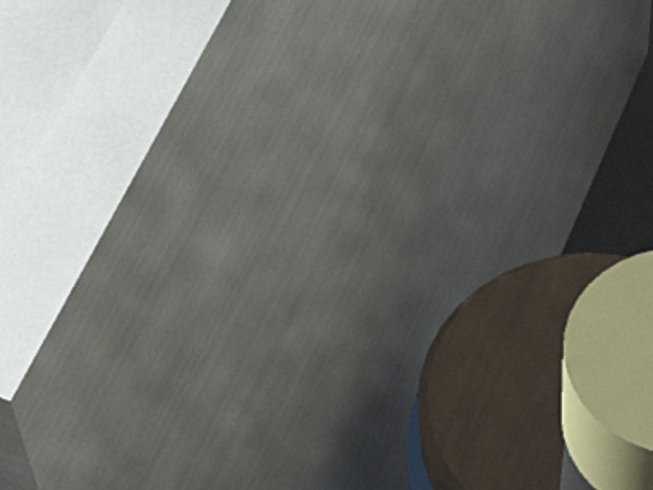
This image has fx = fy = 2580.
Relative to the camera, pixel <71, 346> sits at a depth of 35.5 centimetres.
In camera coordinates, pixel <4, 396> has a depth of 34.0 centimetres.
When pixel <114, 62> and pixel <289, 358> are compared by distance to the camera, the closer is pixel <114, 62>.
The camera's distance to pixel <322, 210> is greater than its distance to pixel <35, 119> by 8.9 centimetres.
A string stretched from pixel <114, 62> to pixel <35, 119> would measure 1.4 centimetres.
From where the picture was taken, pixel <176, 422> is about 41.0 centimetres away.
